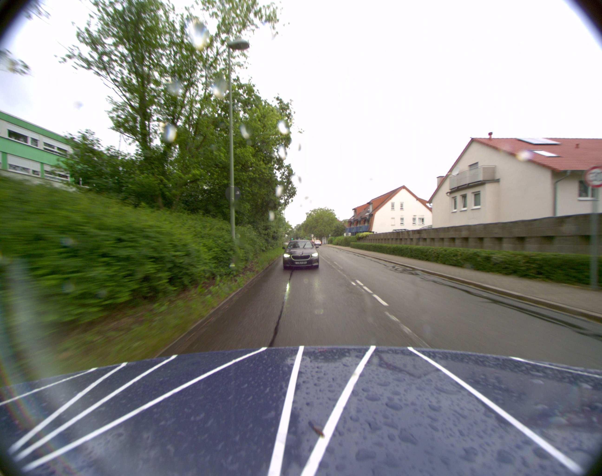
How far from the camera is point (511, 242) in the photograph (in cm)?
849

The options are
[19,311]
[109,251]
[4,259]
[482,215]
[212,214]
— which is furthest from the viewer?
[482,215]

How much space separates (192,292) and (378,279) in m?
6.65

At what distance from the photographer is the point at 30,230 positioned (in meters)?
2.79

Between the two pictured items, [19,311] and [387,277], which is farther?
[387,277]

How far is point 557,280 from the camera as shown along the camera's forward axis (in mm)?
6306

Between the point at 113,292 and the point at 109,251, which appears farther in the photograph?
the point at 109,251

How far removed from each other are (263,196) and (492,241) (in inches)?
590

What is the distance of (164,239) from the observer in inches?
185

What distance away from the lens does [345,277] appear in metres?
8.83

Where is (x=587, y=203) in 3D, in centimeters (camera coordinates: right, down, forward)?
(1774, -228, 1315)

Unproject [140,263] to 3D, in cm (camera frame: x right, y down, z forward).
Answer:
(-290, 41, 378)

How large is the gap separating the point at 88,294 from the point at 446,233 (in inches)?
595

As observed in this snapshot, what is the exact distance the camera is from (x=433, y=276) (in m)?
8.82

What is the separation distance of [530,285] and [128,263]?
35.5ft

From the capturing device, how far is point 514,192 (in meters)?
15.1

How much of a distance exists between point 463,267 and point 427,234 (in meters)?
5.11

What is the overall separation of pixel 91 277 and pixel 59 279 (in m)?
0.37

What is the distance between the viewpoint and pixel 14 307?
2.35m

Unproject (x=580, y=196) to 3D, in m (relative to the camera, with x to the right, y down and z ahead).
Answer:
(17.56, -2.75, 13.33)

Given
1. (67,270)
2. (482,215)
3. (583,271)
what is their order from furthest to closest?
(482,215), (583,271), (67,270)

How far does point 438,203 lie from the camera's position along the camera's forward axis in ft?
74.5
